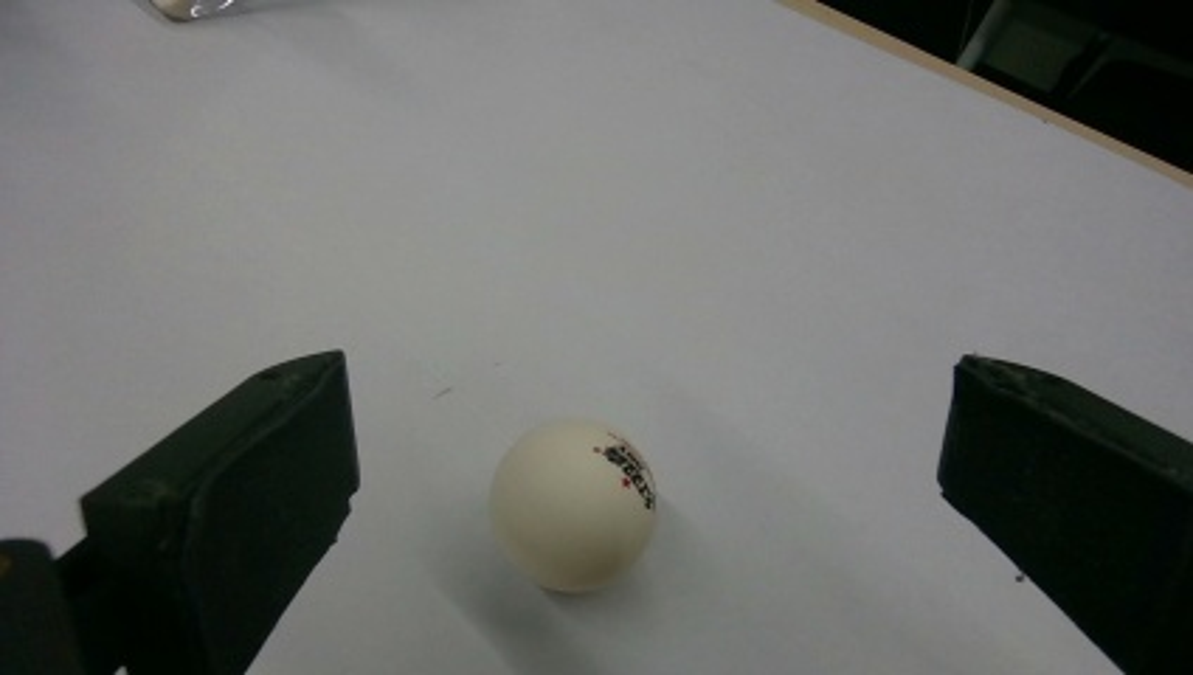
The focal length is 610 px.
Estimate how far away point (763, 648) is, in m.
0.152
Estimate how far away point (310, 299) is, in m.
0.200
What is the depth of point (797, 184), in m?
0.282
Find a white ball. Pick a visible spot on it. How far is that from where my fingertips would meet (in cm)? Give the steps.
Where the fingertips would meet: pixel (643, 372), depth: about 11.2 cm
White ball: pixel (572, 499), depth: about 13.1 cm
Forward = object depth - fingertip depth = 13.1 - 11.2 = 1.9 cm
Right of the fingertips: about -1.4 cm
Down from the fingertips: about 2.8 cm
Straight-line distance = sqrt(forward^2 + right^2 + down^2) = sqrt(1.9^2 + (-1.4)^2 + 2.8^2) = 3.7 cm
